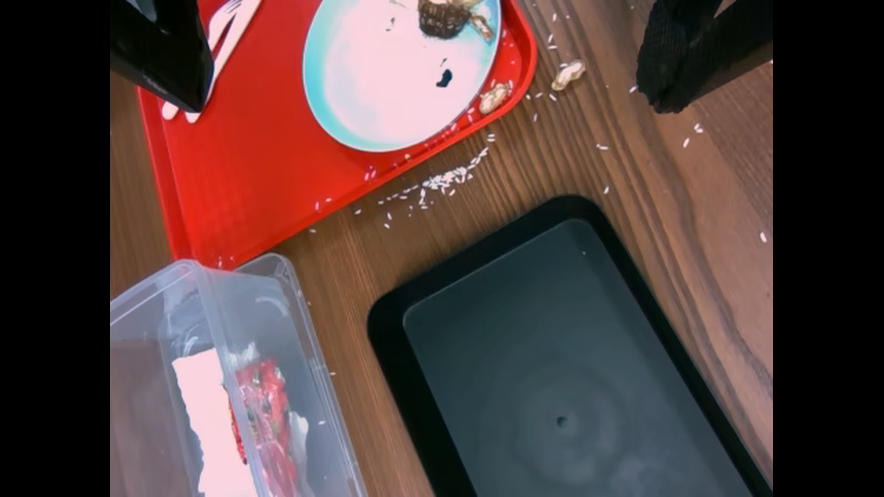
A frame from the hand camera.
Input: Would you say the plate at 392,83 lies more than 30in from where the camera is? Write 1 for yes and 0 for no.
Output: 0
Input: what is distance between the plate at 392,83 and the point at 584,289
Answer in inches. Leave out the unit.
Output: 9.1
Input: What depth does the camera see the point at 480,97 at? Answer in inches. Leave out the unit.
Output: 14.0
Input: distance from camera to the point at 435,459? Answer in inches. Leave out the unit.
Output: 13.2
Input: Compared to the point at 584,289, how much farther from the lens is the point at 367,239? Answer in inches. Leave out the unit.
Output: 2.8
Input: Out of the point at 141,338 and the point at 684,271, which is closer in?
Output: point at 684,271
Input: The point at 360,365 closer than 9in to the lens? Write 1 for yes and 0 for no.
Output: 0
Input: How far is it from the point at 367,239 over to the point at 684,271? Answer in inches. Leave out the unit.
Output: 9.6
